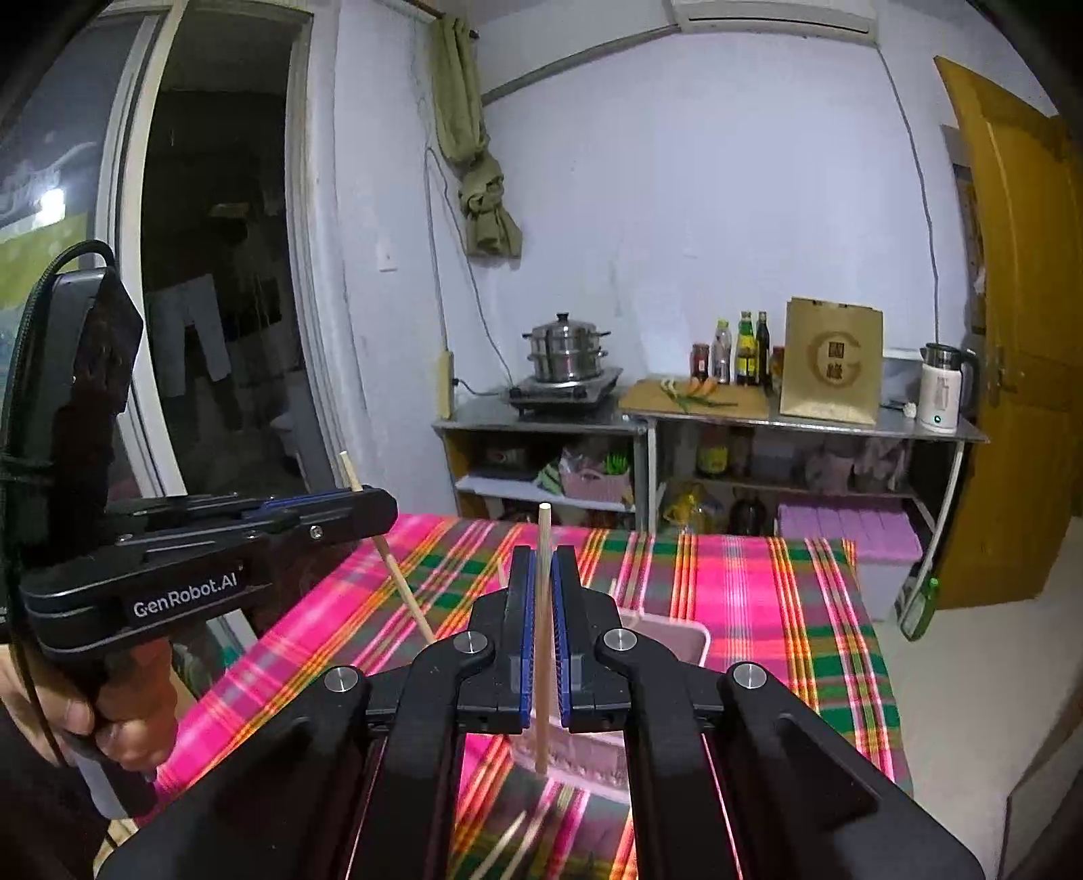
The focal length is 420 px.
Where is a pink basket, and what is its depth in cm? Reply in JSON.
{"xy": [588, 484], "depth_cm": 128.3}
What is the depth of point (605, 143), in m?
1.235
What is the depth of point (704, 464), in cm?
141.1
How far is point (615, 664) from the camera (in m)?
0.072
